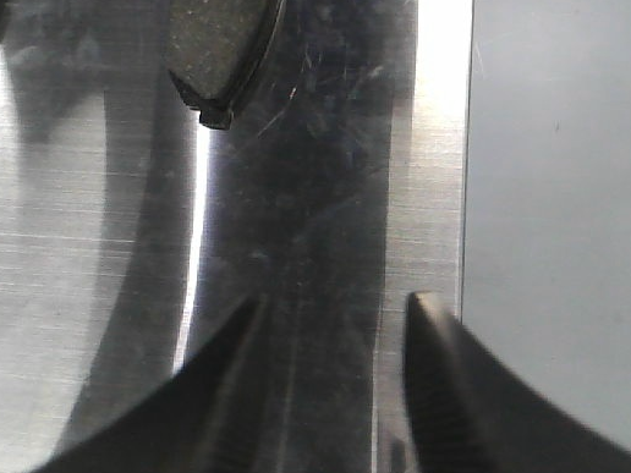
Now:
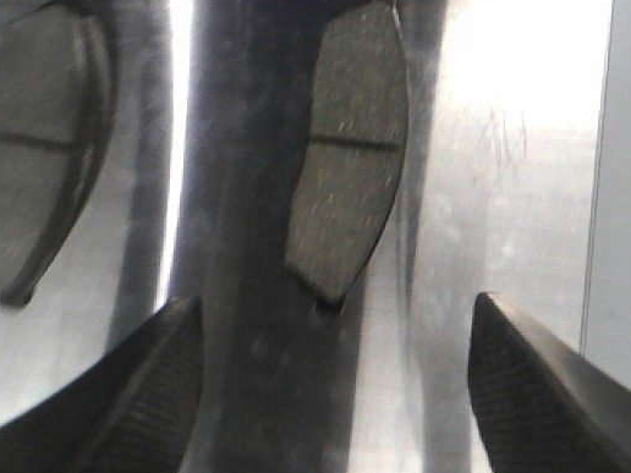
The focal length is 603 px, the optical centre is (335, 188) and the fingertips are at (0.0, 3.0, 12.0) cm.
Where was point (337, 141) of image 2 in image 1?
out of view
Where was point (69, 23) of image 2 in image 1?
out of view
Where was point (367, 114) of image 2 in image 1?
out of view
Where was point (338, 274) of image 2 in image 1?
[212, 71]
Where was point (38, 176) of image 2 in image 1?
out of view
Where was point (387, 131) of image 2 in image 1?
out of view
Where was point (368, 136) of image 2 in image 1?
out of view
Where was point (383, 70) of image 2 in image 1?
out of view
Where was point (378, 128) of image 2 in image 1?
out of view
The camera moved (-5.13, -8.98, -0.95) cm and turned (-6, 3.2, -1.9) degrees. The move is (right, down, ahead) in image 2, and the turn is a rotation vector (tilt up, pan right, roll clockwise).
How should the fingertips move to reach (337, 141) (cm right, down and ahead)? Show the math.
Match in image 1: out of view, so can't triangulate
Depth by eye: about 20.5 cm
Right of the camera = (x - centre x) * depth / focal length = (337 - 335) * 20.5 / 603 = 0.1 cm
Down from the camera = (y - centre y) * depth / focal length = (141 - 188) * 20.5 / 603 = -1.6 cm
Offset = (right, down, depth) - fingertips = (0.1, -1.6, 20.5) - (0.0, 3.0, 12.0) = (0.1, -4.6, 8.5) cm
Would the fingertips close on that exact spot? no
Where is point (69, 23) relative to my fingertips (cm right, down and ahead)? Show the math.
Match in image 1: out of view, so can't triangulate
Depth by eye: about 21.2 cm
Right of the camera = (x - centre x) * depth / focal length = (69 - 335) * 21.2 / 603 = -9.4 cm
Down from the camera = (y - centre y) * depth / focal length = (23 - 188) * 21.2 / 603 = -5.8 cm
Offset = (right, down, depth) - fingertips = (-9.4, -5.8, 21.2) - (0.0, 3.0, 12.0) = (-9.4, -8.8, 9.2) cm
Would the fingertips close on that exact spot? no
